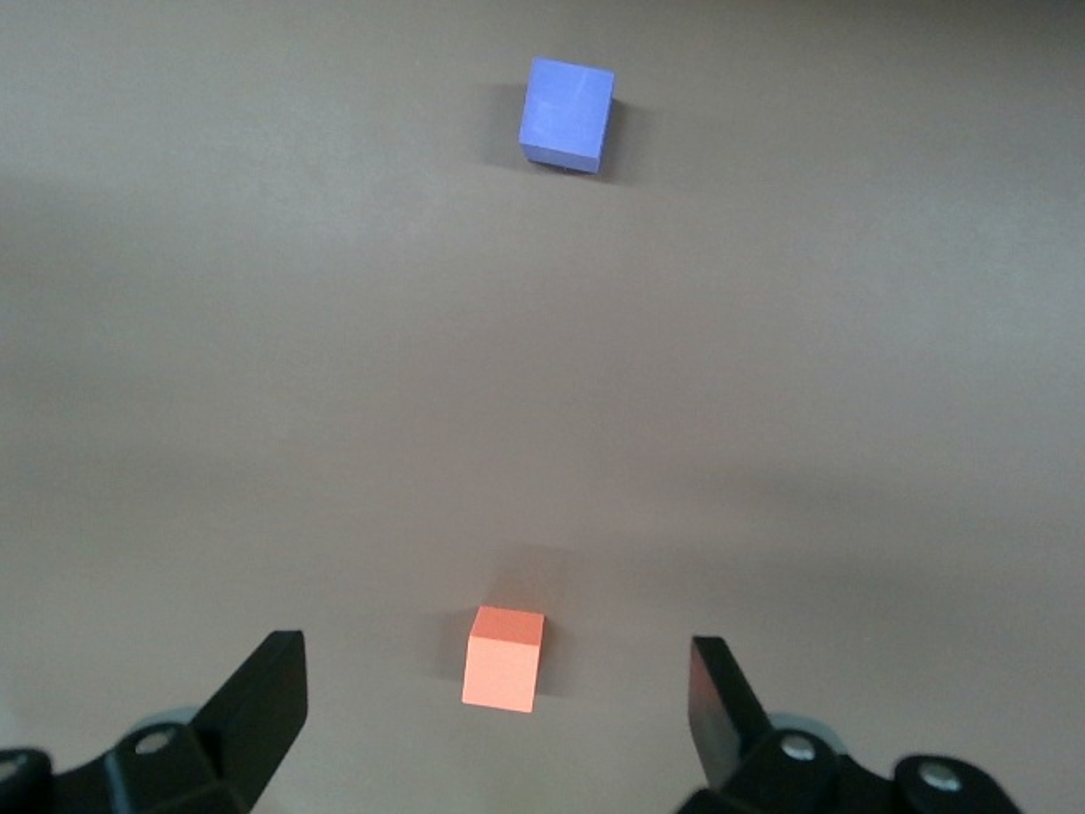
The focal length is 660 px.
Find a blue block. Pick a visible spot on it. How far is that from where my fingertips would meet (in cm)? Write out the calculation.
Where the fingertips would meet: pixel (503, 648), depth ≈ 16.4 cm
Blue block: pixel (567, 105), depth ≈ 47.0 cm
Ahead = object depth - fingertip depth = 47.0 - 16.4 = 30.6 cm
Right of the fingertips ≈ 2.5 cm
Down from the fingertips ≈ -27.8 cm
Straight-line distance = √(ahead² + right² + down²) = √(30.6² + 2.5² + (-27.8)²) = 41.4 cm
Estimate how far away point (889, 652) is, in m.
0.59
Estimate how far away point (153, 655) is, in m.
0.63
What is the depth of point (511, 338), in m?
0.56
